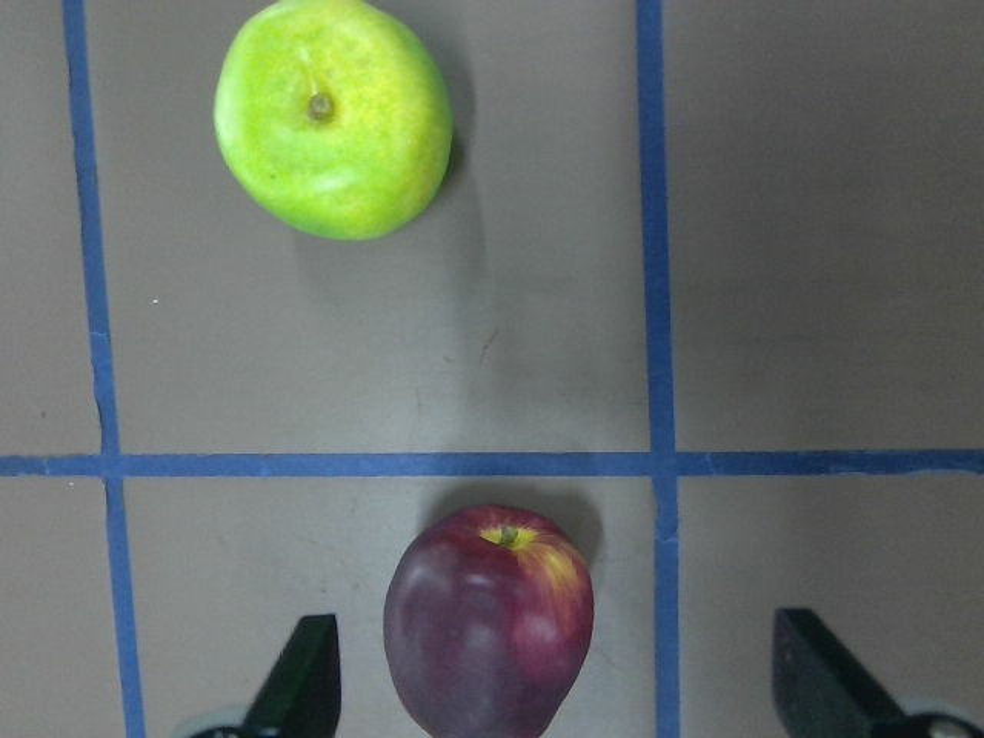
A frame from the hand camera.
- wrist image vertical delta from the tool axis to the green apple seen at (332, 106): 0.133 meters up
- the maroon apple seen at (489, 600) from gripper fingertips: 0.081 meters
- the green apple seen at (332, 106) along-axis distance ahead of gripper: 0.082 meters
- the green apple seen at (332, 106) horizontal offset from tool tip: 0.065 meters to the left
